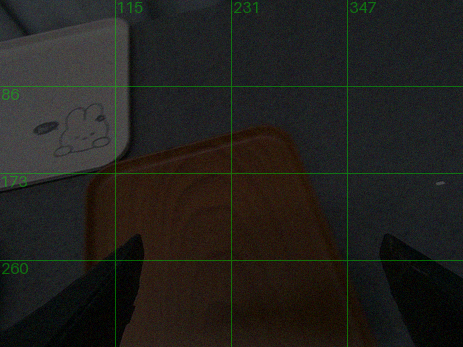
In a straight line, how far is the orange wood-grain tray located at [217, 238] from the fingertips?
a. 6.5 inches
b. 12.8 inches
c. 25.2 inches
a
